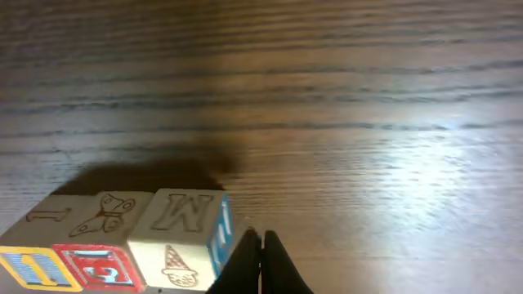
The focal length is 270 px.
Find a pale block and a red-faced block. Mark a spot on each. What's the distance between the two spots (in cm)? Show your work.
Pale block: at (181, 238), depth: about 9.2 cm
Red-faced block: at (95, 256), depth: about 10.1 cm
Offset across the image: about 3.7 cm
Depth offset = 10.1 - 9.2 = 0.9 cm
Total distance = sqrt(offset across the image^2 + depth offset^2) = sqrt(3.7^2 + 0.9^2) = 3.8 cm
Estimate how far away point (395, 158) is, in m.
0.10
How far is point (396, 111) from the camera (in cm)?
9.1
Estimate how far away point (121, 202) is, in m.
0.12
